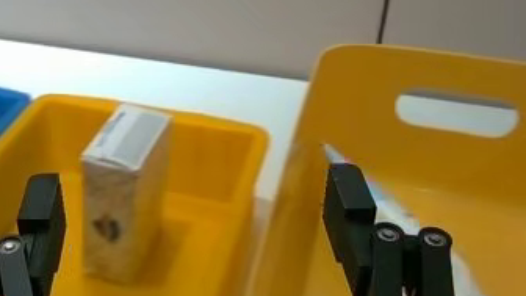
(1) How much does the small carton seen at column 126, row 162 measure along its longest side? Report lengths in cm. Answer in JSON.
Solution: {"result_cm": 11.3}
